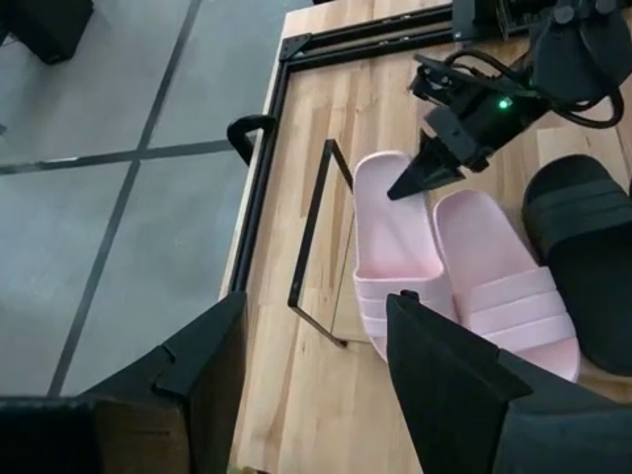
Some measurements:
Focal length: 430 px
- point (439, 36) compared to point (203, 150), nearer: point (439, 36)
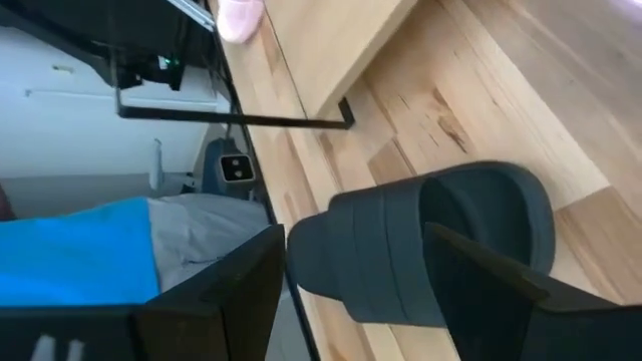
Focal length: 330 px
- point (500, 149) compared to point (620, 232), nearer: point (620, 232)
